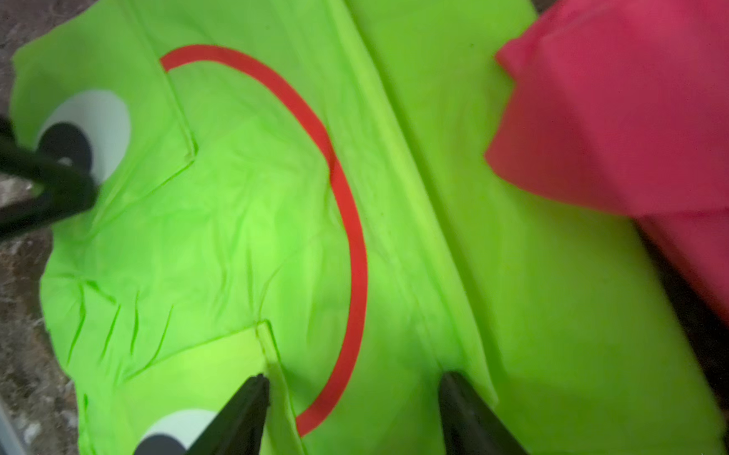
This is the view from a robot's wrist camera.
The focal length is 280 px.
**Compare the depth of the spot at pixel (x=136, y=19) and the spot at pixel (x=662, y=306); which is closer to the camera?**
the spot at pixel (x=662, y=306)

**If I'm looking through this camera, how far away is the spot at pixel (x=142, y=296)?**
4.4 in

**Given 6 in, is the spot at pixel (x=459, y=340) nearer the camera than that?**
yep

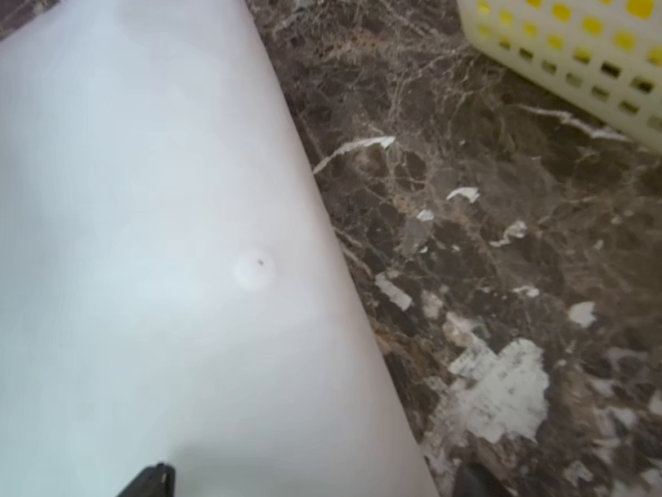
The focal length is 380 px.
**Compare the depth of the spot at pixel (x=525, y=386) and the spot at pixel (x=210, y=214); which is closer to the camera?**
the spot at pixel (x=210, y=214)

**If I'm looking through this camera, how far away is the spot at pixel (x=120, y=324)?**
4.4 in

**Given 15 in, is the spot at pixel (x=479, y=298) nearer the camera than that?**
yep

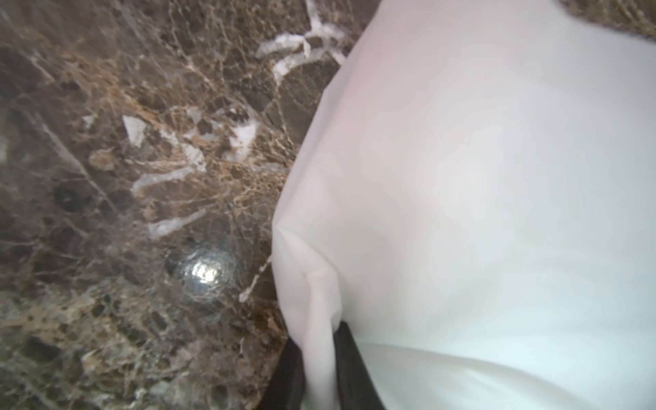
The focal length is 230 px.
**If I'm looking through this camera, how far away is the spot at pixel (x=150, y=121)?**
3.3 in

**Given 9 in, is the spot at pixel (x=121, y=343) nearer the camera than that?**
yep

